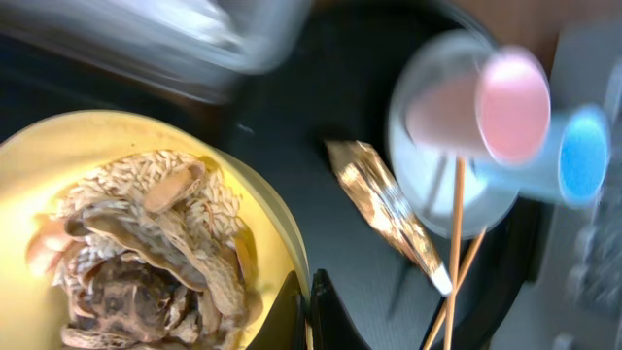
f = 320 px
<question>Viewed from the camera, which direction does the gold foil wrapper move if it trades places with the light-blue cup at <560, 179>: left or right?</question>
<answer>right</answer>
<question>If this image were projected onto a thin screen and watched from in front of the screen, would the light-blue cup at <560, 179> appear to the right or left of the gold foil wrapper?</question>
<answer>right</answer>
